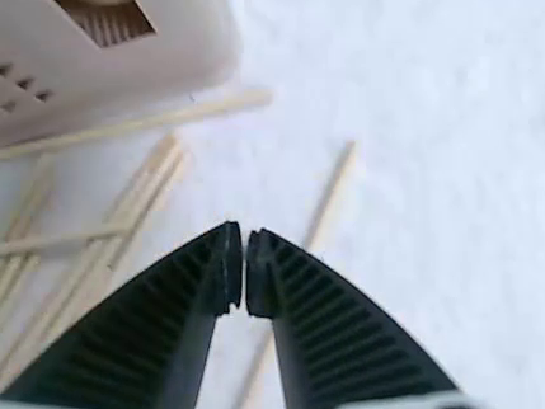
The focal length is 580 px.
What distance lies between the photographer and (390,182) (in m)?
0.267

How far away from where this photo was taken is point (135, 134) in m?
0.278

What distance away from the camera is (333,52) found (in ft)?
0.928

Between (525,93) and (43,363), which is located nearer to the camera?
(43,363)

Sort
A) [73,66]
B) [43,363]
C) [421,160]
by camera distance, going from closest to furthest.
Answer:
[43,363] → [73,66] → [421,160]

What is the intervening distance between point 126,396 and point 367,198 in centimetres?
19.5

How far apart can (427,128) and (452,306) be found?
0.081 metres

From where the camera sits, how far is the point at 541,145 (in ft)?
0.875

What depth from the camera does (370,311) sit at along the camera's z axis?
0.106 metres

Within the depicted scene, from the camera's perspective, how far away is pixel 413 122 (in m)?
0.273

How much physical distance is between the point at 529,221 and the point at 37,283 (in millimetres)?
224

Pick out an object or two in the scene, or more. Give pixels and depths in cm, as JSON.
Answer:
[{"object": "basket", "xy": [23, 56], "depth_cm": 19.9}, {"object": "single chopstick", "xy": [322, 203], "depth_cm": 26.7}]

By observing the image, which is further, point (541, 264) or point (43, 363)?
point (541, 264)

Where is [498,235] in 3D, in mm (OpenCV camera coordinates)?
(99, 13, 259)

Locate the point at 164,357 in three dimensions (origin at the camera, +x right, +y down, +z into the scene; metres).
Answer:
(-0.017, 0.024, 0.094)

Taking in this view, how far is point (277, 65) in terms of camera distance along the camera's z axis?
11.17 inches

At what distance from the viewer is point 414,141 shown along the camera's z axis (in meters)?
0.271

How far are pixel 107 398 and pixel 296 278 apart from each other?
0.046 metres
